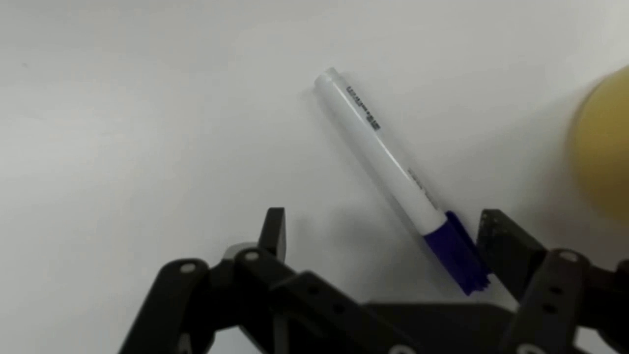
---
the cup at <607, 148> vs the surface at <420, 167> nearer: cup at <607, 148>
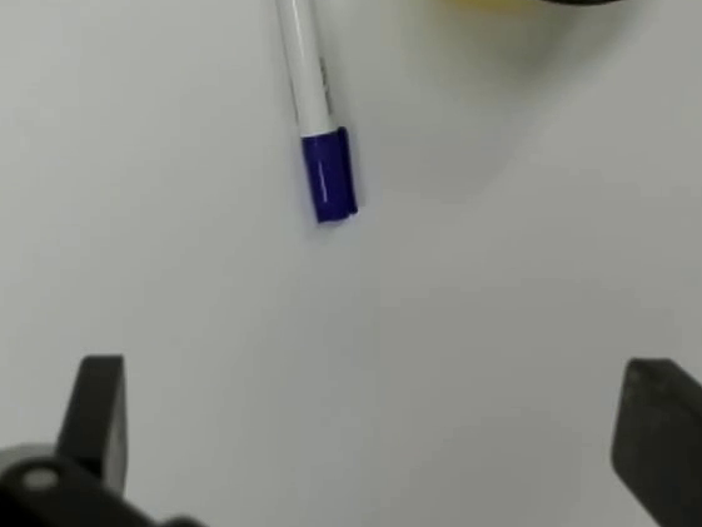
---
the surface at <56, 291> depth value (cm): 39.5
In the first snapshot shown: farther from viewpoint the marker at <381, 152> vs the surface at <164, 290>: marker at <381, 152>
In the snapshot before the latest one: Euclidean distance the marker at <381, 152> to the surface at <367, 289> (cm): 7.4
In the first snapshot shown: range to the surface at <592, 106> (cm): 17.2
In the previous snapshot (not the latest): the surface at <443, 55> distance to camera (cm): 18.7
